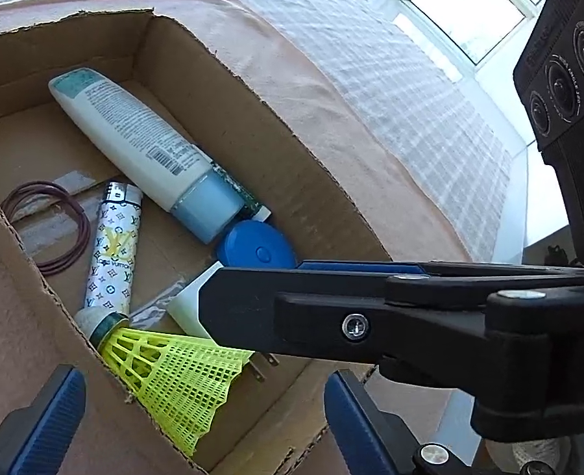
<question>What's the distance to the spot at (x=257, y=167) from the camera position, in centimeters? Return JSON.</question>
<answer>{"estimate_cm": 26.2}</answer>
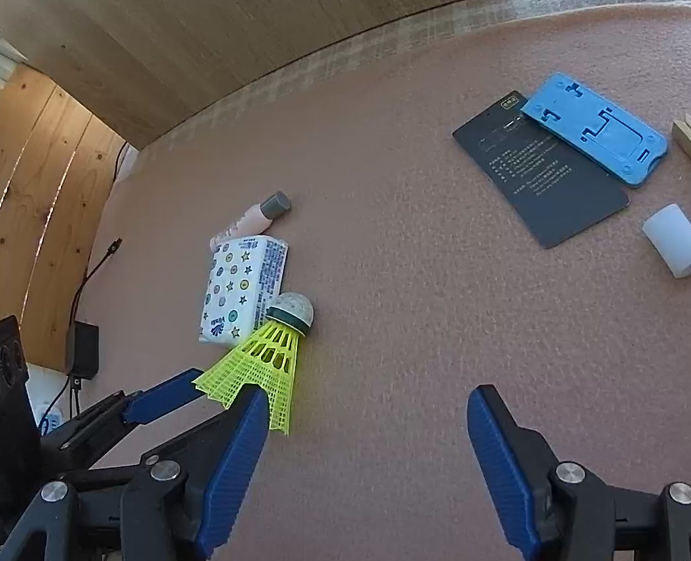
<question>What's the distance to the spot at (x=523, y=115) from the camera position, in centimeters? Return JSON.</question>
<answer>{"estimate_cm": 19.7}</answer>
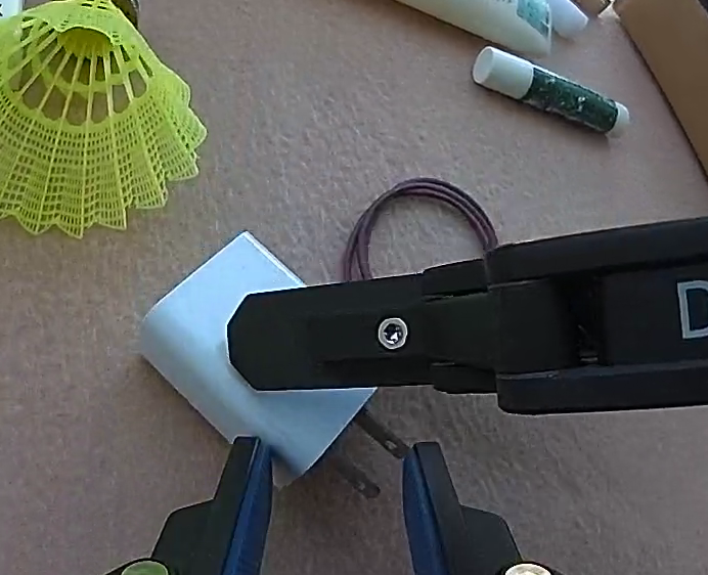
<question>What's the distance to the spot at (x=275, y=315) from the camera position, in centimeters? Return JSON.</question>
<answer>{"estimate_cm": 11.5}</answer>
